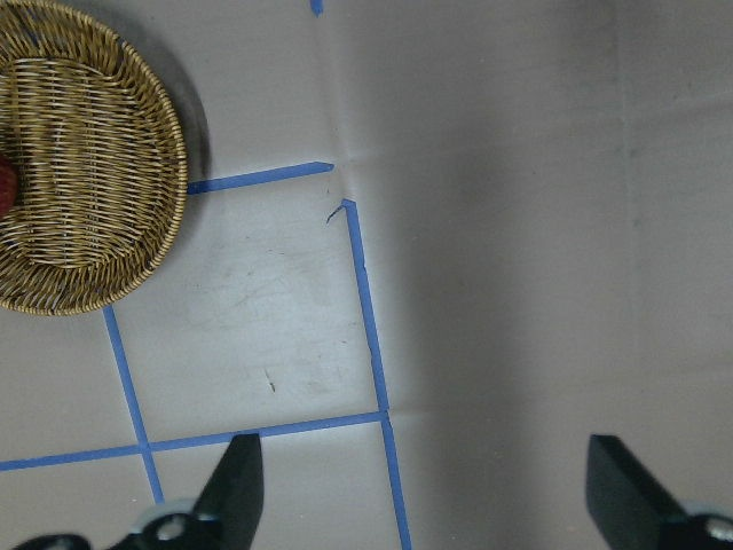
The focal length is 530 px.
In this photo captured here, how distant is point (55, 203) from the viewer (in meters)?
0.461

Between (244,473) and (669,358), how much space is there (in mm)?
469

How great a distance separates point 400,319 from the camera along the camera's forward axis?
48.2 cm

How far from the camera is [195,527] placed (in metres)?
0.105

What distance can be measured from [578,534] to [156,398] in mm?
433

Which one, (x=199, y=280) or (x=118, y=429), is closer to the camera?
(x=199, y=280)

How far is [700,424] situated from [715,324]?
3.85 inches

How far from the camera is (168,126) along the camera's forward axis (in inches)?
16.72

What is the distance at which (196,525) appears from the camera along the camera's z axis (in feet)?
0.349

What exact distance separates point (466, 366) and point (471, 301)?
0.201ft

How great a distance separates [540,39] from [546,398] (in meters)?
0.315

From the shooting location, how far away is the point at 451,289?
18.72 inches

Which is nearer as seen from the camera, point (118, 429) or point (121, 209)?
point (121, 209)

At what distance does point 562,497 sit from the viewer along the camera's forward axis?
0.514m

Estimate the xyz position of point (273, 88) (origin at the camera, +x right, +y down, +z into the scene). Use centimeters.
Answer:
(-8.3, -15.5, 44.5)

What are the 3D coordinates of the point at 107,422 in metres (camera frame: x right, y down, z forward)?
(-0.254, 0.142, 0.508)

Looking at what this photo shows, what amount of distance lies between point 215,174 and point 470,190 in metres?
0.221

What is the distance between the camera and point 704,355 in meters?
0.484

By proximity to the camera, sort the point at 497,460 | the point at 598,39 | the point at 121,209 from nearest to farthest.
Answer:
the point at 598,39 → the point at 121,209 → the point at 497,460

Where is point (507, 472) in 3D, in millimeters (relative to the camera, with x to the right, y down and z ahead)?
(131, 191, 510)

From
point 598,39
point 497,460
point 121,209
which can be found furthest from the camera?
point 497,460

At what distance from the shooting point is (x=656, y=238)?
46.3 cm

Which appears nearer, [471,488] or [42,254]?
[42,254]
